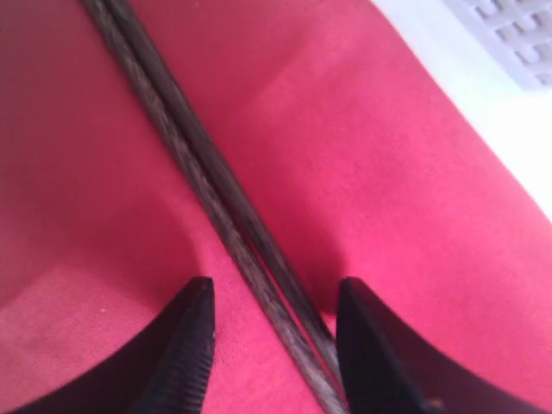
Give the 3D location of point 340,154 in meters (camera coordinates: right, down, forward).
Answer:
(0.020, -0.011, 0.131)

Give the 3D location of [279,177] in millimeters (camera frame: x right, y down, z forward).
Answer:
(2, -4, 130)

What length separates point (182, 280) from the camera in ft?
0.417

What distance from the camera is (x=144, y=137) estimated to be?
0.124 metres

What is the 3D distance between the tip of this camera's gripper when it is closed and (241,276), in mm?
14

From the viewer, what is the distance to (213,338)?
0.115m

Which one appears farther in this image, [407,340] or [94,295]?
[94,295]

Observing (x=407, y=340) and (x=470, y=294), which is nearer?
(x=407, y=340)

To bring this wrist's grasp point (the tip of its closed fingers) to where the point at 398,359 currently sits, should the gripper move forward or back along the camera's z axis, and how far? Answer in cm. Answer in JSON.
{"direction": "back", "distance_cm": 4.3}

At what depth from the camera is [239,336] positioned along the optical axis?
0.128m

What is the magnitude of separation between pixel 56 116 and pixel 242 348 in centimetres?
8.7

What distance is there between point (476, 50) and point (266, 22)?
68mm

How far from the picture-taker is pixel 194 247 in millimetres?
127

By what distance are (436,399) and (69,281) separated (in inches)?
4.00

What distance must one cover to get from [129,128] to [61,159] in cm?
2.1

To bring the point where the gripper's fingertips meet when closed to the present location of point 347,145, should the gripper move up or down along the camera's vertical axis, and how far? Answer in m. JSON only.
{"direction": "up", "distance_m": 0.046}

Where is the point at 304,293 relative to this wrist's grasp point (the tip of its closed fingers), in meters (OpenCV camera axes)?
(0.010, -0.001, 0.009)

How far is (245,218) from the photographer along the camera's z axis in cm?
12.7

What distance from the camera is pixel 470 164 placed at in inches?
5.26

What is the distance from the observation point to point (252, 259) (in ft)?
0.416

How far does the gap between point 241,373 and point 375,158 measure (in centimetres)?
7.7

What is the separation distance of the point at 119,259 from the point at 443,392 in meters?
0.093

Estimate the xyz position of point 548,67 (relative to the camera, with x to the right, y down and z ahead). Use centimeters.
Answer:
(7.6, -3.4, 12.0)

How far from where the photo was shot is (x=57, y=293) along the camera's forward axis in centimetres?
12.3
